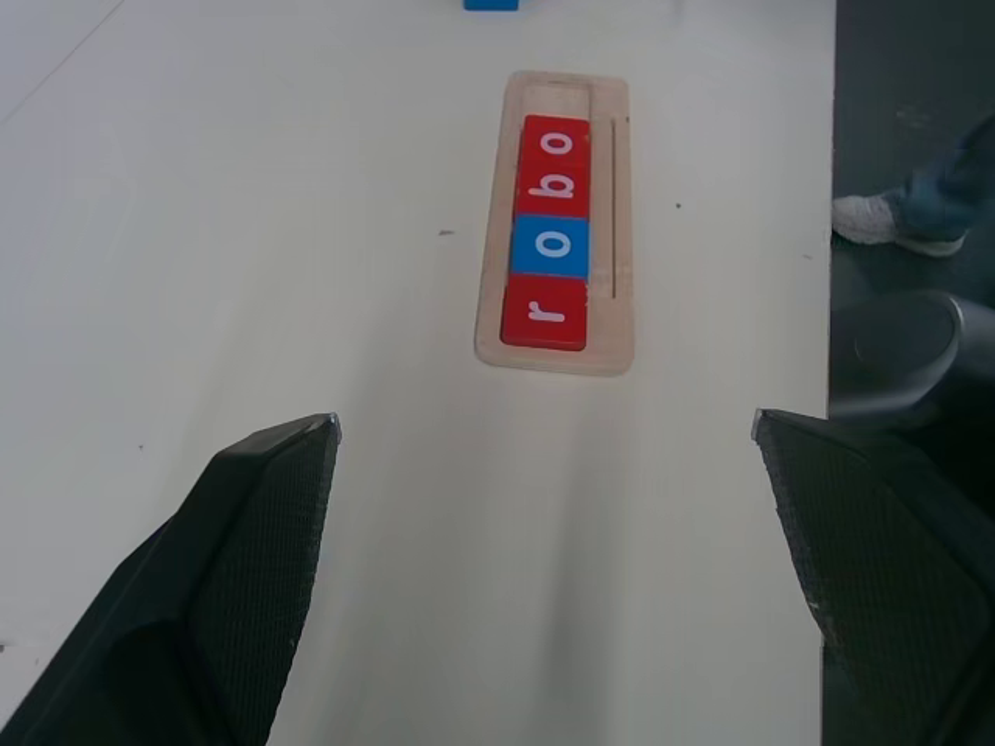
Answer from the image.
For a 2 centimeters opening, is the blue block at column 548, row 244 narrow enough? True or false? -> False
